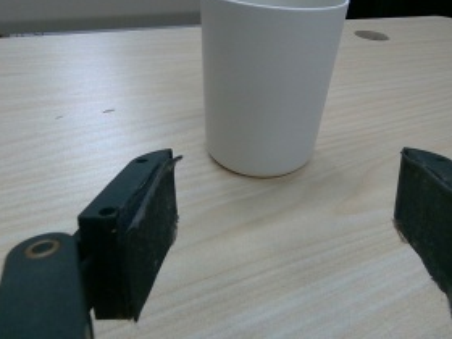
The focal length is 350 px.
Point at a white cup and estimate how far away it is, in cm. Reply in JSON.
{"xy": [270, 73], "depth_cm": 16.5}
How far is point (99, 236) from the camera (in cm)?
6.5
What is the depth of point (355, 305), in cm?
14.3
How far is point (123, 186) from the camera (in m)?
0.08
